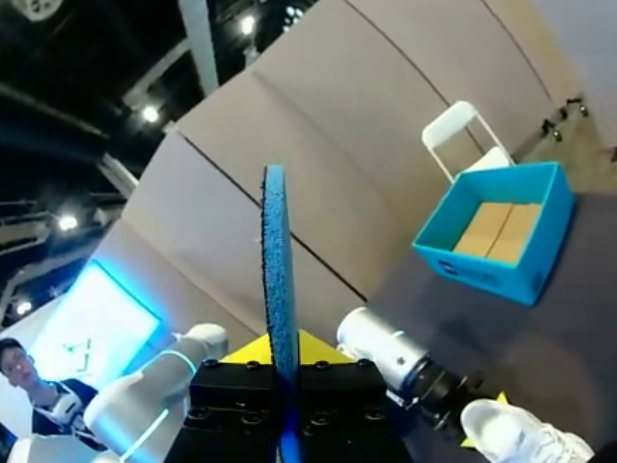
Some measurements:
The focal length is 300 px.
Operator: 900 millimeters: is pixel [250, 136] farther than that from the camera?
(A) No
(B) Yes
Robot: B
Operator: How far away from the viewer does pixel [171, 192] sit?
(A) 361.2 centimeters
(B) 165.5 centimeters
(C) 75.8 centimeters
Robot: B
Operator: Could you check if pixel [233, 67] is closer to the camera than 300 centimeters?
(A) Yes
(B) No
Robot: B
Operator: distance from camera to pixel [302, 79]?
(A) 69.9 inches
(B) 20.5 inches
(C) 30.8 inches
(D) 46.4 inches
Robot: A
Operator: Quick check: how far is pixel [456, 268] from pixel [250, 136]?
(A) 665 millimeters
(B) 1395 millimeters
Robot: B
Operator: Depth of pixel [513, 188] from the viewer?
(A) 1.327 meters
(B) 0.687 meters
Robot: B
